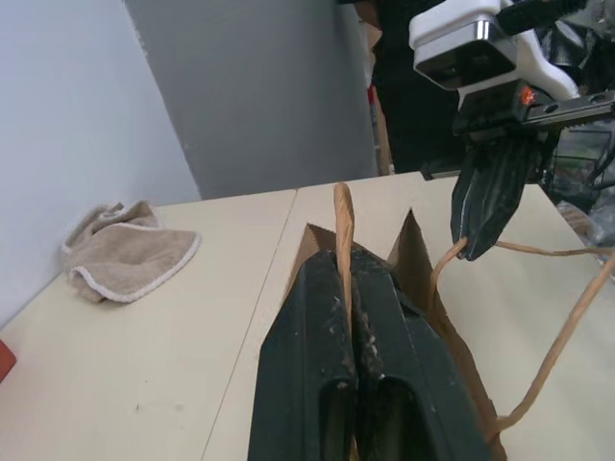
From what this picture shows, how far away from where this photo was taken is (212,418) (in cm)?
34.2

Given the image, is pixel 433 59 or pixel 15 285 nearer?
pixel 433 59

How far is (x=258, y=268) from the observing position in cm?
52.0

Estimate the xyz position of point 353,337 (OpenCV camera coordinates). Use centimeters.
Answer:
(0.8, 1.8, 6.6)

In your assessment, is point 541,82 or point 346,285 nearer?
point 346,285

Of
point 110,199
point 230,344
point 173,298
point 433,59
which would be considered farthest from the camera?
point 110,199

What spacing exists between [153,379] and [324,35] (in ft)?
2.638

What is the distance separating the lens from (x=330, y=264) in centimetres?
7.7

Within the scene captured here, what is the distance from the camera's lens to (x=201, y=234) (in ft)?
2.106

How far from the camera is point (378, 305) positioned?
67 millimetres

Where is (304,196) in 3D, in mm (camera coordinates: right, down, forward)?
(-3, -64, 672)

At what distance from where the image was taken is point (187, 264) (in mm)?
572

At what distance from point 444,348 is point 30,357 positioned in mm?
561

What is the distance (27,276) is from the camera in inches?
22.33

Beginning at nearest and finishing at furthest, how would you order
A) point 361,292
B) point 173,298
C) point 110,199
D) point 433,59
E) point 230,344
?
point 361,292, point 433,59, point 230,344, point 173,298, point 110,199

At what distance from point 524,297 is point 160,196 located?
77.6cm

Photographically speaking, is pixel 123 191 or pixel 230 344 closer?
pixel 230 344

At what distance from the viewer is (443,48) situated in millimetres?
180

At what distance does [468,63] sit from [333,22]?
2.593ft

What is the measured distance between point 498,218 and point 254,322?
30.9 centimetres

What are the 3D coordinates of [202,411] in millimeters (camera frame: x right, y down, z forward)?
(-96, 166, 351)

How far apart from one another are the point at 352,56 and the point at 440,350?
38.05 inches

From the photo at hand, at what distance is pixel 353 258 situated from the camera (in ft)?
0.263
